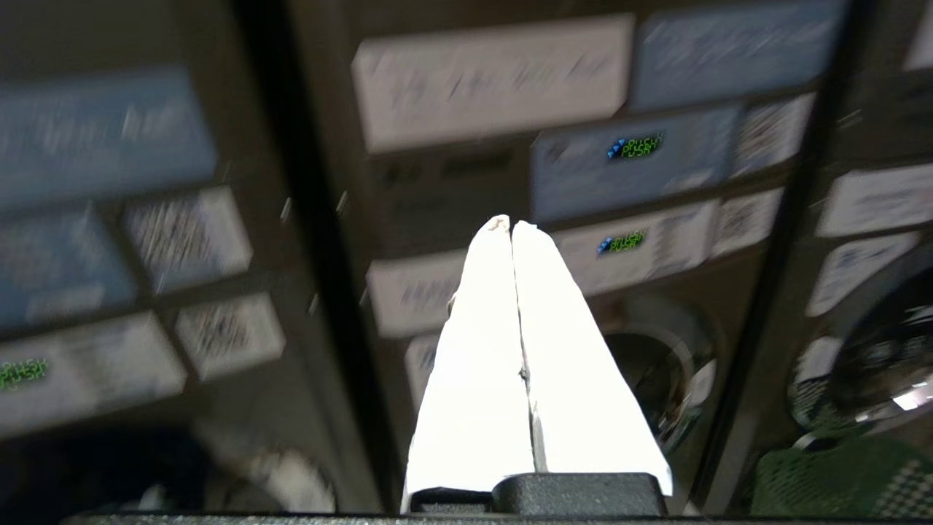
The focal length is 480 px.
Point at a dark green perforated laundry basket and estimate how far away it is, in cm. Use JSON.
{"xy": [866, 478], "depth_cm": 117.4}
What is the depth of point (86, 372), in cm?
56.8
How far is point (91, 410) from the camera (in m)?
0.607
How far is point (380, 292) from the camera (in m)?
0.628
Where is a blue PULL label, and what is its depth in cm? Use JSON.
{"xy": [105, 135], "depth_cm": 43.7}
